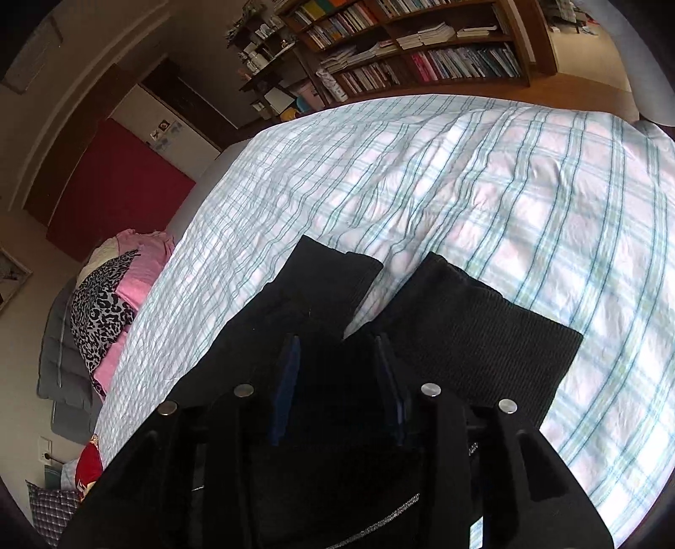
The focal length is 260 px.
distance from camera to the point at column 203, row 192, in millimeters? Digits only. 1757
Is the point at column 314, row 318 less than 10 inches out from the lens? yes
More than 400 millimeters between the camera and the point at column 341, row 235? no
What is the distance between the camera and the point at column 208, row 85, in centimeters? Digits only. 321.9
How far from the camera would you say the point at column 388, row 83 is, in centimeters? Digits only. 165.3
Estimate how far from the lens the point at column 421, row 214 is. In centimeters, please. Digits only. 18.4
